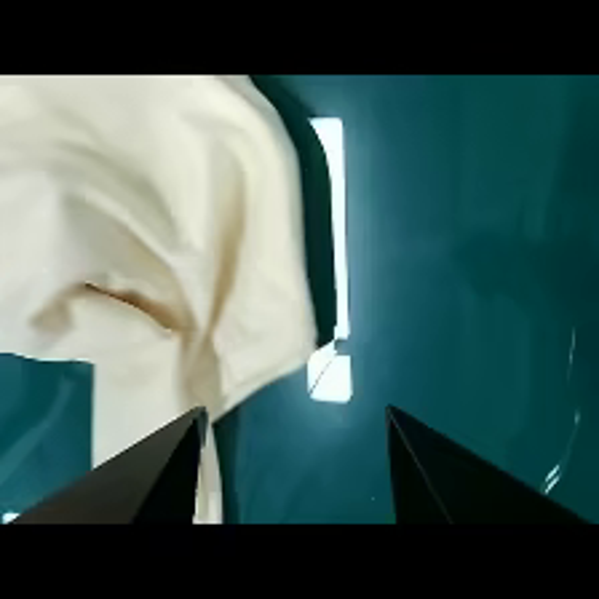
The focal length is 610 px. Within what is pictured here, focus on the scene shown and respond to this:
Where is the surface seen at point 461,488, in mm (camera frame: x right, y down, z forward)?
(38, 29, 115)

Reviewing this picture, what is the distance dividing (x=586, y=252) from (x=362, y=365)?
11.8 cm

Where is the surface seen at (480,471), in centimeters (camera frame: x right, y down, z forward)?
(4.3, 2.8, 12.1)

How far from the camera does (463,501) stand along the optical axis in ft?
0.361

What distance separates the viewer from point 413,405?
1.061 ft

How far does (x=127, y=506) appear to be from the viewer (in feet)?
0.370

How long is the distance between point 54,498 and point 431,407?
9.53 inches

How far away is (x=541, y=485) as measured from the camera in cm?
30.7

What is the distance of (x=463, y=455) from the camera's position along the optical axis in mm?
130

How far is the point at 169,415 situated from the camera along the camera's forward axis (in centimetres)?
34.1

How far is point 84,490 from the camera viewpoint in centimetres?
11.7

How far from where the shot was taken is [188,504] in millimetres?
153

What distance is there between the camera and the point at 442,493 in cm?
11.8

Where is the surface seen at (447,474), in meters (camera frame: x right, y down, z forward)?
(0.037, 0.028, 0.121)
